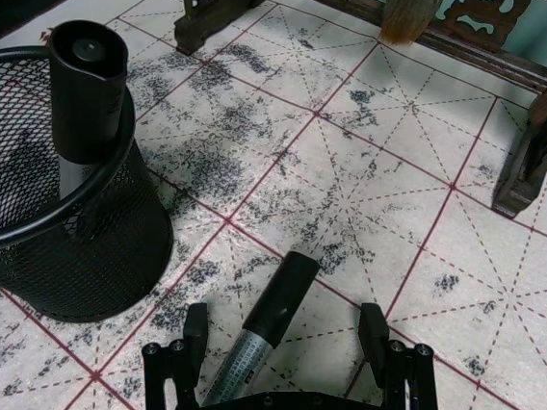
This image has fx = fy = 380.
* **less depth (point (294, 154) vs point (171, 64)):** point (294, 154)
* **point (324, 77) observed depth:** 0.283 m
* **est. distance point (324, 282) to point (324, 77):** 0.159 m
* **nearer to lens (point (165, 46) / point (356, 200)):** point (356, 200)
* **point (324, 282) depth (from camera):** 0.203 m
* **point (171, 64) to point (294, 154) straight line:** 0.125 m
